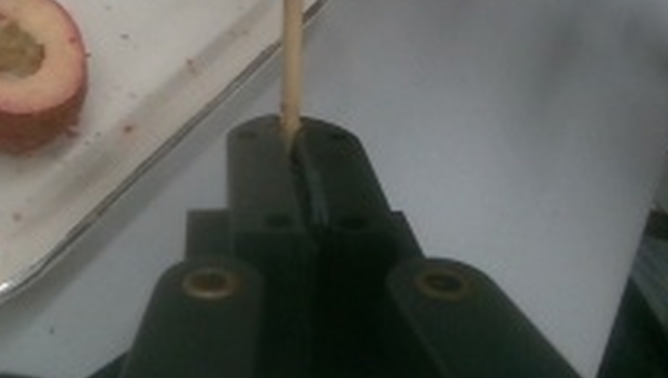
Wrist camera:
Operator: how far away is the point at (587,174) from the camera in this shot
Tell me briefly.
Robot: It's roughly 0.239 m from the lens.
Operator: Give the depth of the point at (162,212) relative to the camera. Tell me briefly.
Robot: Estimated at 0.143 m.
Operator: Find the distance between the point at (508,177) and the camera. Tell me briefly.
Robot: Estimated at 0.215 m.
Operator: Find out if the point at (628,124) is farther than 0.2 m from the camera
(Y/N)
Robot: Y.
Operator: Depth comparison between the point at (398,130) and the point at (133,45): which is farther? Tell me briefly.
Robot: The more distant is the point at (398,130).
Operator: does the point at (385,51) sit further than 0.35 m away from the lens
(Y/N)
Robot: N.
